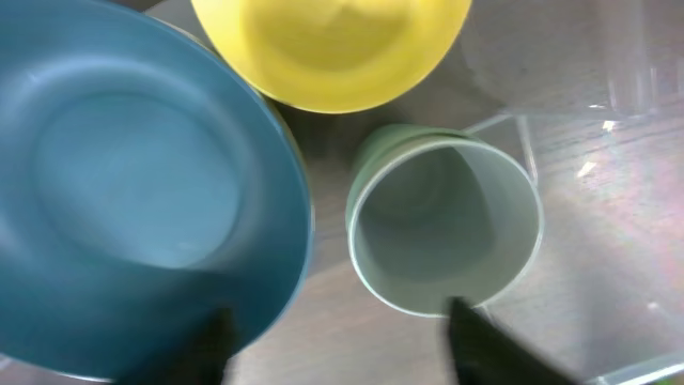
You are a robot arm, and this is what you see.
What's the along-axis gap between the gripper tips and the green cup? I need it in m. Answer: 0.123
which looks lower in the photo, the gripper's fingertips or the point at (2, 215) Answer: the gripper's fingertips
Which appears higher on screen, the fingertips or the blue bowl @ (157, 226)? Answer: the blue bowl @ (157, 226)
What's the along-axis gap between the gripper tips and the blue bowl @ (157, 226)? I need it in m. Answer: 0.120
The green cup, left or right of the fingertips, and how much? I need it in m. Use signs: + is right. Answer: 0.066
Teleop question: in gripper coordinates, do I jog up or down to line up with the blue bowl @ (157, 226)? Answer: down
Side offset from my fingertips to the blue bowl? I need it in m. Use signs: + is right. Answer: -0.120
